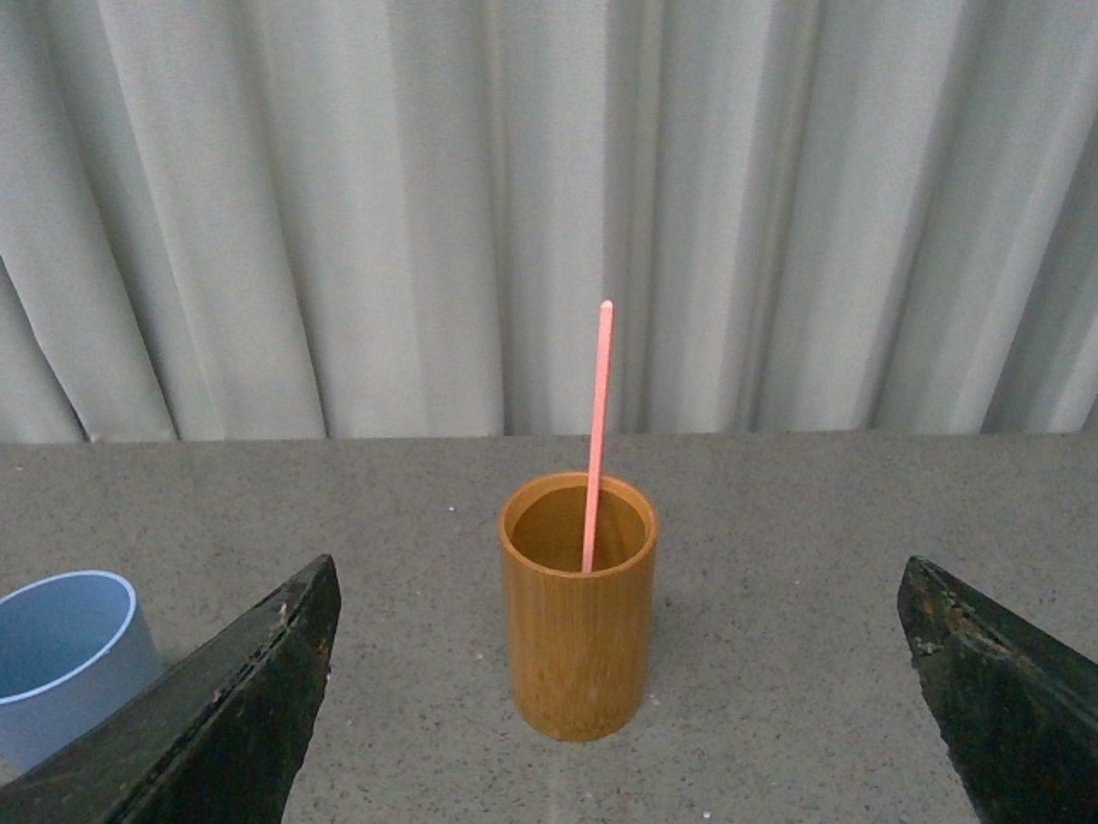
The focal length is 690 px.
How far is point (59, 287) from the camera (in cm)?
54.6
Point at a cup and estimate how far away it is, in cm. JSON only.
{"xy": [577, 627], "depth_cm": 32.6}
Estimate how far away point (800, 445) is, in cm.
63.4
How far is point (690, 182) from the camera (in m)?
0.569
